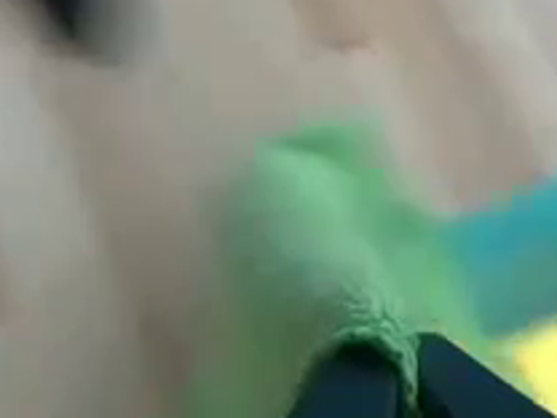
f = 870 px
Input: Camera distance of pixel <25, 405>? Say it as you would aloud.
Output: forty centimetres
Input: Measure how far pixel <25, 405> and pixel <14, 365> are from each other. Say it as you would aloud.
Output: two centimetres
Input: Depth of pixel <178, 119> from the viewer? Say it as you would aloud.
Output: forty-six centimetres
Input: How far into the scene is pixel <14, 365>, counting from the camera? Say it as you would aloud.
Output: forty-one centimetres
Input: What's the depth of pixel <49, 178> in this frame? Say it as you would aloud.
Output: forty-five centimetres
Input: Estimate the distance from the camera to pixel <116, 266>. Say it as you would aloud.
Output: forty-three centimetres
